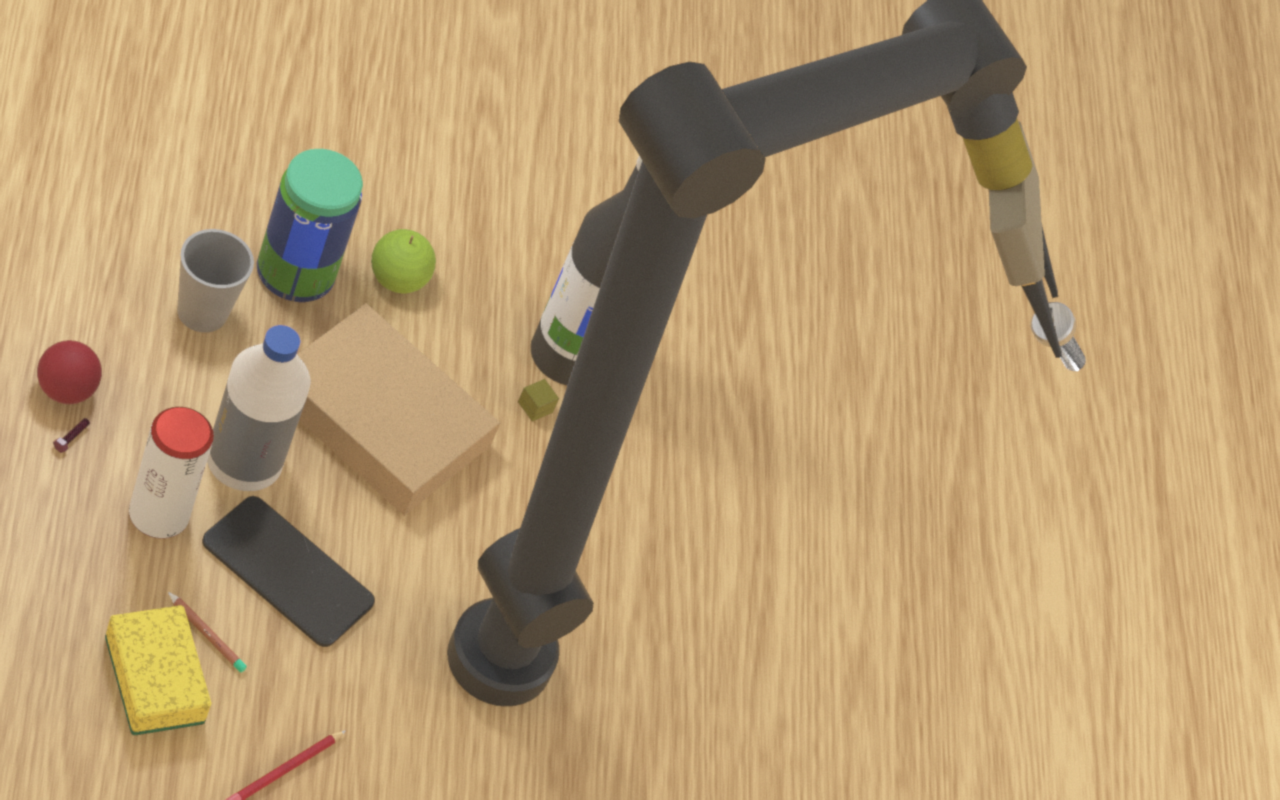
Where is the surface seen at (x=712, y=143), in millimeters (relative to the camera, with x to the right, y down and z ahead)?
(48, -170, 2006)

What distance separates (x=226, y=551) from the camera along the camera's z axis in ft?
8.628

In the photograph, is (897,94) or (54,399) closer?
(897,94)

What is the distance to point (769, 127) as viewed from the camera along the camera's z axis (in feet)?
6.856

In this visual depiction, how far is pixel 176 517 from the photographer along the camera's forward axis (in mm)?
2602

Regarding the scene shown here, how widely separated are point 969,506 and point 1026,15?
68.1 centimetres

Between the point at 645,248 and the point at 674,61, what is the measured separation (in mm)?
1050

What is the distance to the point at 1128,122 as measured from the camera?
3271 mm

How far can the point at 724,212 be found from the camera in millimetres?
3031

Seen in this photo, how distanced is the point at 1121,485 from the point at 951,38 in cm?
73.8

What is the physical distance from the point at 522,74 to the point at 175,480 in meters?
0.702

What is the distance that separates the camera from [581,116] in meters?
3.051

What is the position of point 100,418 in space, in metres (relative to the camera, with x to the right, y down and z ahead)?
(-0.479, 0.016, 2.682)

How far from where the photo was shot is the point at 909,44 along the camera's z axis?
2.317 metres

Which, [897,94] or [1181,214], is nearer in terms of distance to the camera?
[897,94]

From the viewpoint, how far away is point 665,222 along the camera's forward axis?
6.830 feet
